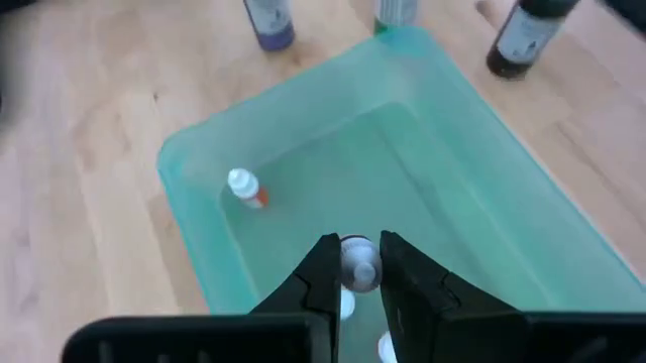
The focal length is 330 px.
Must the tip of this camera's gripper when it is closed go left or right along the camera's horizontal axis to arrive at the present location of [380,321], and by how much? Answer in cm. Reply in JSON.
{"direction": "right", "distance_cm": 2.5}

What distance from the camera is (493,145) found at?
24.0 cm

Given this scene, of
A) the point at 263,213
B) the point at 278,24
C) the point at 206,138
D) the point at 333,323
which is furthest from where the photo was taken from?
the point at 278,24

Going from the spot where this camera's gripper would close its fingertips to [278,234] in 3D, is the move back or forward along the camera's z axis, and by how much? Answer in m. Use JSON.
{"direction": "forward", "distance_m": 0.124}

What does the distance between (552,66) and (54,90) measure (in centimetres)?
43.5

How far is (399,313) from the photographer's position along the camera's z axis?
0.081 m

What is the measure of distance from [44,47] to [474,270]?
43.3 cm

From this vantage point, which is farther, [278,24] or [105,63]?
[105,63]

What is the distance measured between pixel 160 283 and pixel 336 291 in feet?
0.675

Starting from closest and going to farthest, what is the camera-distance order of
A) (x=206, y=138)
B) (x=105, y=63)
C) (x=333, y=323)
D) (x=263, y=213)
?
(x=333, y=323) → (x=206, y=138) → (x=263, y=213) → (x=105, y=63)

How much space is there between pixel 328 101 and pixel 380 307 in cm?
14.6

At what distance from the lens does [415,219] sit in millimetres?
227

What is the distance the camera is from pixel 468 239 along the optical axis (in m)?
0.219

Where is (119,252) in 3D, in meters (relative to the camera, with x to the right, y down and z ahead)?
(-0.153, 0.051, 0.241)

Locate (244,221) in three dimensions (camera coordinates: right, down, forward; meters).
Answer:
(-0.059, 0.027, 0.240)

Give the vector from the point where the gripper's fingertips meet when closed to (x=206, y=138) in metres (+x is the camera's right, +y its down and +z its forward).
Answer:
(-0.085, -0.048, 0.094)

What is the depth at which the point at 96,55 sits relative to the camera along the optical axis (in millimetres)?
309

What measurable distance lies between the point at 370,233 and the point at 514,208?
0.099 meters

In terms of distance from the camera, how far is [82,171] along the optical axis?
0.267 m

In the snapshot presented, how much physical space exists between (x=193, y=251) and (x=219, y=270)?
0.025m

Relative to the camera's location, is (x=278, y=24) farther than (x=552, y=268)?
Yes

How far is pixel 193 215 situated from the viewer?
245 millimetres

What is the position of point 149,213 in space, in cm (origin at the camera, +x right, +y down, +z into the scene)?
(-13.5, 2.2, 24.9)

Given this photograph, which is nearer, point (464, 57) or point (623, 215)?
point (623, 215)

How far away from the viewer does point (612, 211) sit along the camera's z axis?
0.215m

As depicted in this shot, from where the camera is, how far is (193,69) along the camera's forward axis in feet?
0.961

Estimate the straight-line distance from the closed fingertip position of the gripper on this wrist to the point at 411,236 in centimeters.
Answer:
12.5
